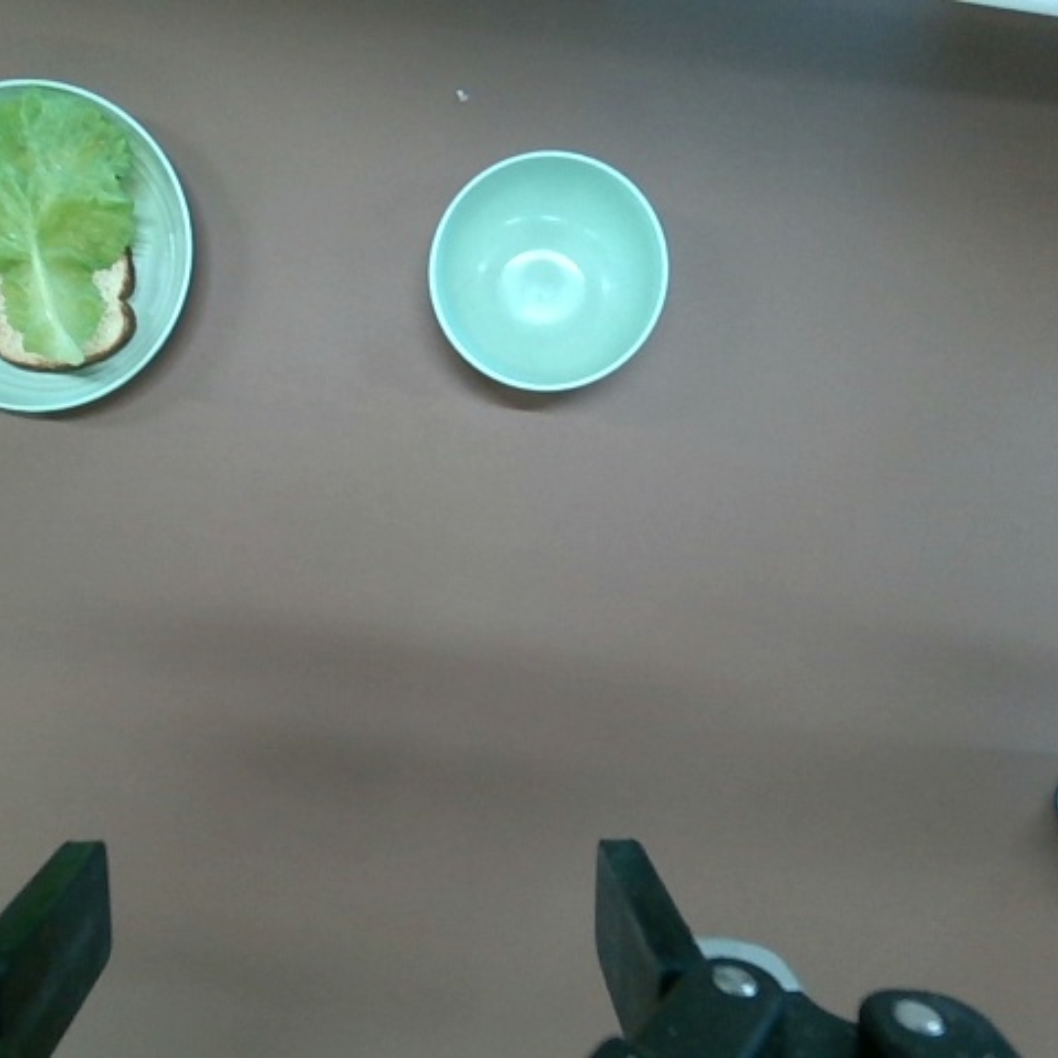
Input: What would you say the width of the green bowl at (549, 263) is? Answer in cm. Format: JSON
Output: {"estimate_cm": 13.5}
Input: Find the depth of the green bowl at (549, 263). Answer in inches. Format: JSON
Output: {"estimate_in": 20.6}
